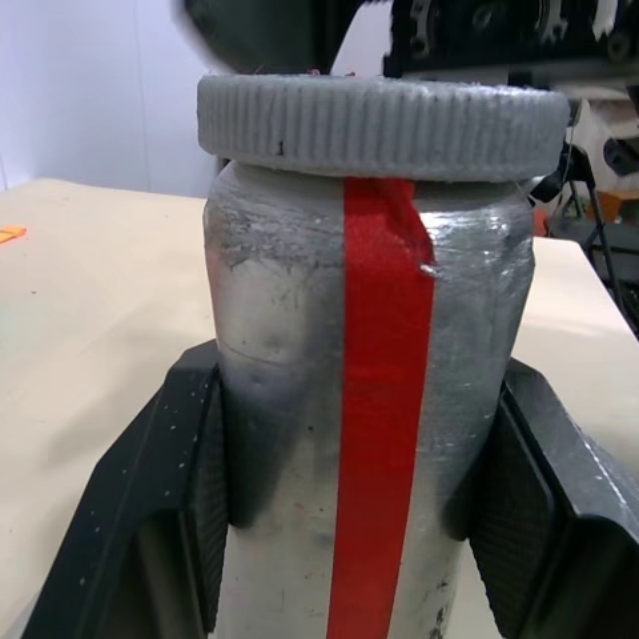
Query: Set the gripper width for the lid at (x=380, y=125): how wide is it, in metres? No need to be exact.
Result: Roughly 0.01 metres
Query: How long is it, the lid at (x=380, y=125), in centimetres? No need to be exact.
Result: Roughly 4 centimetres
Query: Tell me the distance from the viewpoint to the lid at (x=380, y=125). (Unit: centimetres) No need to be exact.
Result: Roughly 6 centimetres
